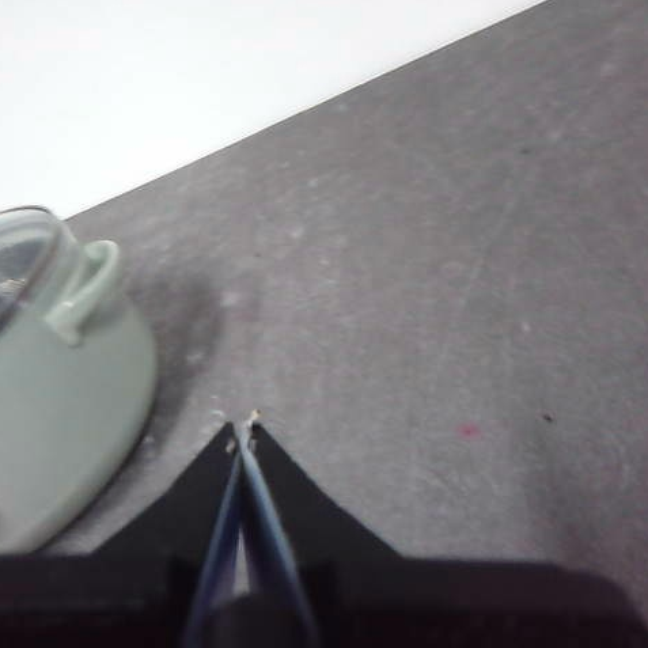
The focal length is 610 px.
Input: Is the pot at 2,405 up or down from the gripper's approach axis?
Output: Down
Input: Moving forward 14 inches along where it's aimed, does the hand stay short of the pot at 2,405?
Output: No
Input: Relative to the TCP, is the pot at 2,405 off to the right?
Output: No
